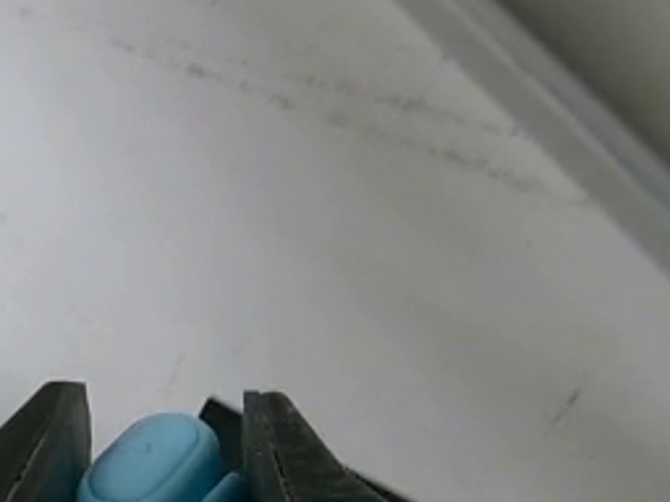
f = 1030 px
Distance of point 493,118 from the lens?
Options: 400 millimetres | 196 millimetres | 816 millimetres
400 millimetres
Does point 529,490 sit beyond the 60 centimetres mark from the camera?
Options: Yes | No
No
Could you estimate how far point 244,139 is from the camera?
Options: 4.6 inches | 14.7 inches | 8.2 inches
14.7 inches
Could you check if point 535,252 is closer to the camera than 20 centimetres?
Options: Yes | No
No
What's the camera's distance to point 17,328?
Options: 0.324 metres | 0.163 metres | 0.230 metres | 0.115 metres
0.324 metres
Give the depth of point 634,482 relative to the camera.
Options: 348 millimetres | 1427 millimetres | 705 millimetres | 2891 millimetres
348 millimetres
